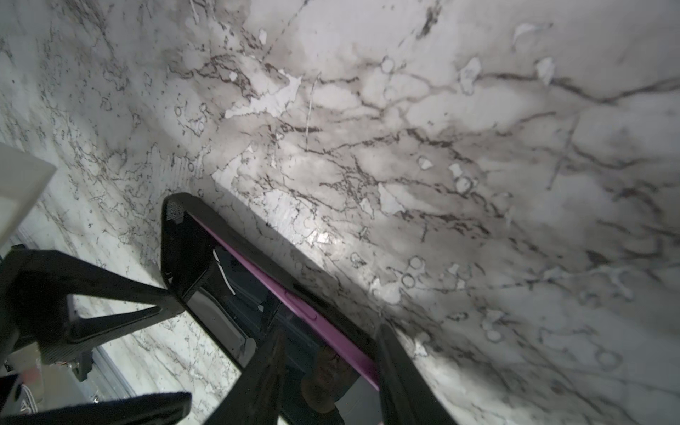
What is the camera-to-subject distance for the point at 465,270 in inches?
3.37

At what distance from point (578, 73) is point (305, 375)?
0.508 feet

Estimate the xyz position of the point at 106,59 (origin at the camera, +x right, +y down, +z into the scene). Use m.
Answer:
(-0.155, -0.094, 0.164)

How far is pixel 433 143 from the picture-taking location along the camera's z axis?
0.083 m

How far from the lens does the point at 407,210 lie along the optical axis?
3.59 inches

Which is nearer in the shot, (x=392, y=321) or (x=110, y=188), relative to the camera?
(x=392, y=321)

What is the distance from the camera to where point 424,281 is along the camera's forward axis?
93 millimetres

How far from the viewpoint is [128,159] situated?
0.569ft

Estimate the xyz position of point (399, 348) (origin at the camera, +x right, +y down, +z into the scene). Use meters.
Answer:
(0.023, 0.045, 0.079)

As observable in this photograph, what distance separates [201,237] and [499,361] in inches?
6.01

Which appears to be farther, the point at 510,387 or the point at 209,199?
the point at 209,199

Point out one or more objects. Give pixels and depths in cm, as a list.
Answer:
- black phone case [280, 270]: 12.1 cm

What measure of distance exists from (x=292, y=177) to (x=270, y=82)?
42 millimetres

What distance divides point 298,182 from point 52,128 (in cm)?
27.9

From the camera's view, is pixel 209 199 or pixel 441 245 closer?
pixel 441 245

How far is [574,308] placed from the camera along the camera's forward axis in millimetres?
74

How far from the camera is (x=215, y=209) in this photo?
14.0cm

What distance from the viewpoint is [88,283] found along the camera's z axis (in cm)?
13.7
